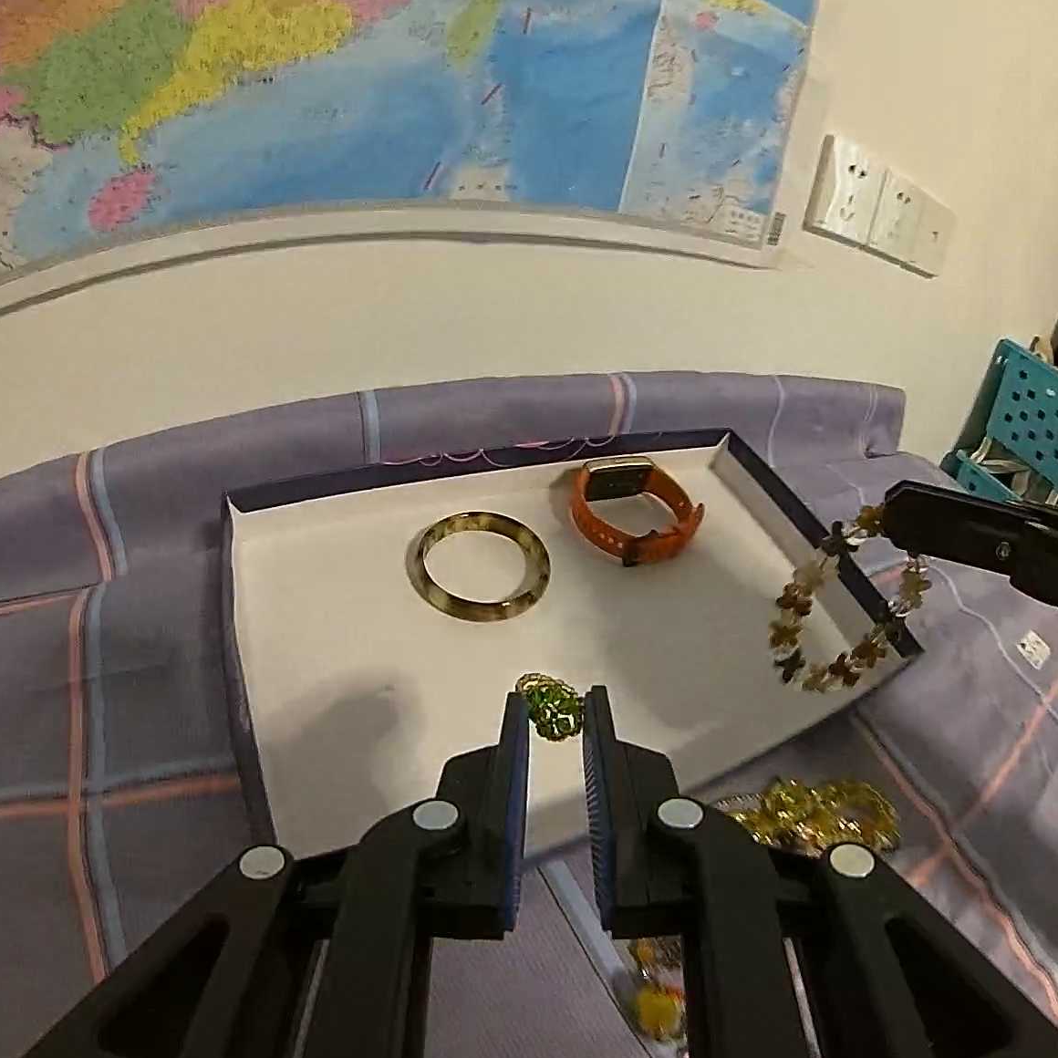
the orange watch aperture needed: 7 centimeters.
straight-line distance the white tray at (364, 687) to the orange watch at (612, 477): 17 centimeters.
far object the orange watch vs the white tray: The orange watch.
